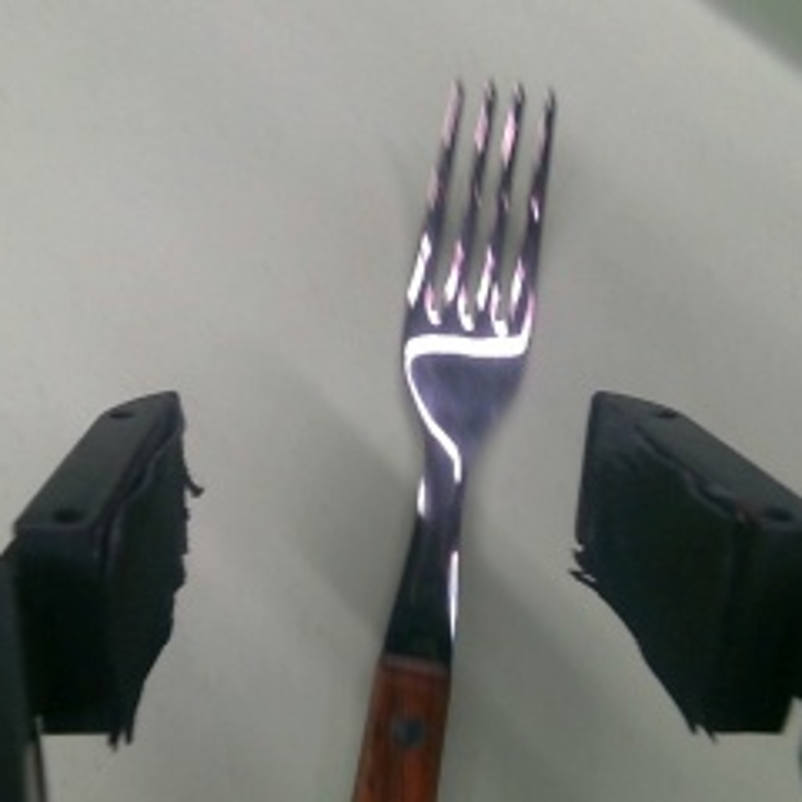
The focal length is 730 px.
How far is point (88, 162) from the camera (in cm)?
16.3
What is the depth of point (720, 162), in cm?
14.7
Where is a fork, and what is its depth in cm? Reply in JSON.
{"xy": [469, 309], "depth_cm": 14.8}
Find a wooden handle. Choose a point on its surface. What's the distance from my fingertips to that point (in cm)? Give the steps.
Where the fingertips would meet: pixel (377, 443), depth ≈ 11.2 cm
Wooden handle: pixel (402, 753), depth ≈ 13.0 cm
Ahead = object depth - fingertip depth = 13.0 - 11.2 = 1.8 cm
Right of the fingertips ≈ 0.6 cm
Down from the fingertips ≈ 5.7 cm
Straight-line distance = √(ahead² + right² + down²) = √(1.8² + 0.6² + 5.7²) = 6.0 cm
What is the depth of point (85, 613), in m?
0.07
